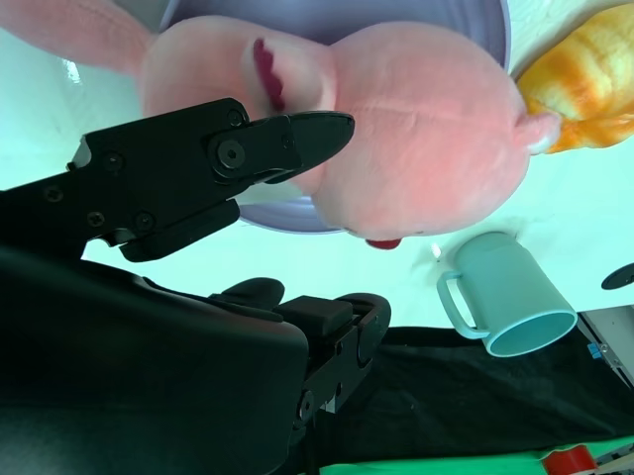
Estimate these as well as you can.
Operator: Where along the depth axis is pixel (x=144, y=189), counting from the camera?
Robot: Roughly 7.7 cm from the viewpoint.
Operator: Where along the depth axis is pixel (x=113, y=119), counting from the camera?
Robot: Roughly 22.8 cm from the viewpoint.
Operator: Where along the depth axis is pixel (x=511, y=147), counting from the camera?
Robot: Roughly 16.1 cm from the viewpoint.
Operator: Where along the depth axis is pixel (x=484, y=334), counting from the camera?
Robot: Roughly 32.4 cm from the viewpoint.
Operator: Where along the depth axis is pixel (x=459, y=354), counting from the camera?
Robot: Roughly 80.3 cm from the viewpoint.
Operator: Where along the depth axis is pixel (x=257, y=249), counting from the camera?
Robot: Roughly 33.8 cm from the viewpoint.
